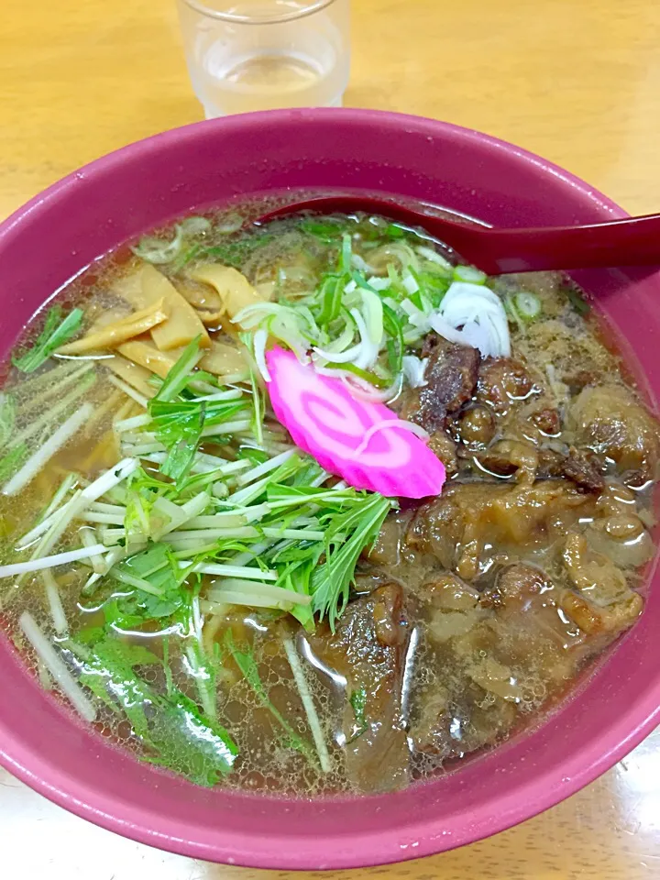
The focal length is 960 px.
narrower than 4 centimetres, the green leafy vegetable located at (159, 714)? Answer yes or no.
Yes

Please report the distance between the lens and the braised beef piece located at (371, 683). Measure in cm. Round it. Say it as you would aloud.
Twenty-six centimetres

